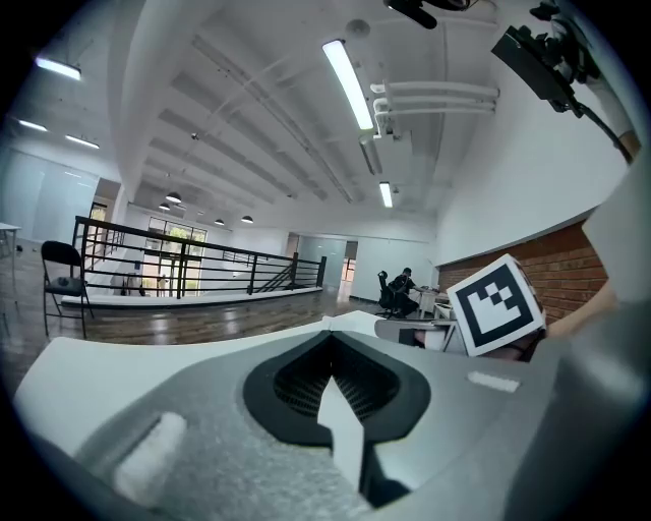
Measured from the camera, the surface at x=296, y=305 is 3.2 m away.
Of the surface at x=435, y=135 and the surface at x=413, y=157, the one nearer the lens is the surface at x=435, y=135.
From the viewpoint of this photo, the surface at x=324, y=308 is 3.3 m away.
